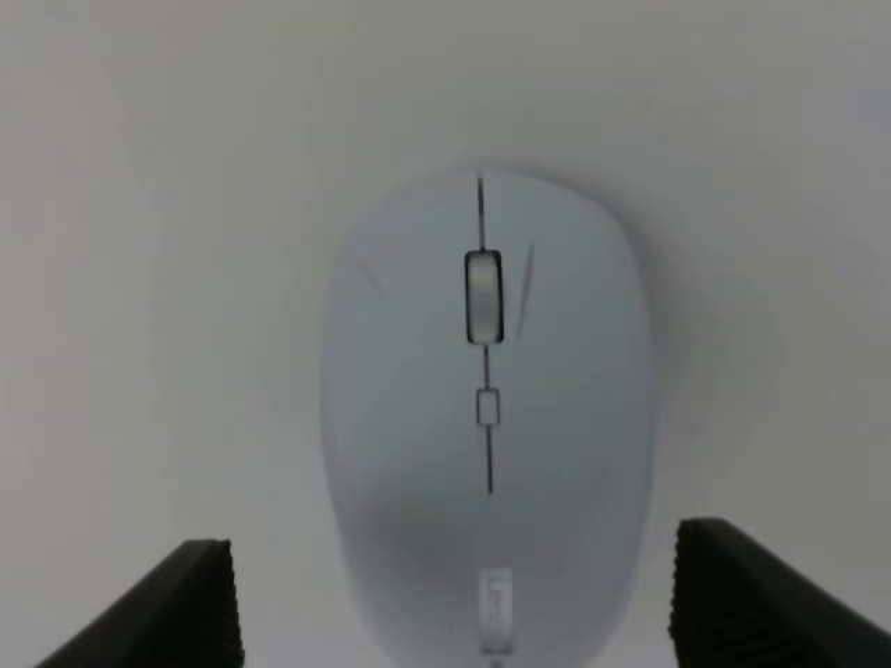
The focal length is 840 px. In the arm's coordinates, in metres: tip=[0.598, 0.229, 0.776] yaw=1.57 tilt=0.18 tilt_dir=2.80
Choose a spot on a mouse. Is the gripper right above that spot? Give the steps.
Mouse: pixel (486, 418)
Where the gripper would land: (467, 496)
Gap right in the picture ≈ 0.003 m
Gap up in the picture ≈ 0.013 m
Picture right, in the arm's axes = (cos(yaw), sin(yaw)) = (cos(1.57), sin(1.57)) = (0.001, 1.000)
Picture up, in the arm's axes = (-sin(yaw), cos(yaw)) = (-1.000, 0.001)
Move = gap right · picture right + gap up · picture up = 0.003 · (0.001, 1.000) + 0.013 · (-1.000, 0.001) = (-0.013, 0.003) m
Target = tip + move = (0.598, 0.229) + (-0.013, 0.003) = (0.585, 0.232) m
Length of the move = √((-0.013)² + 0.003²) = 0.013 m
Lined up (within 0.02 m)? 0.013 < 0.02, so yes
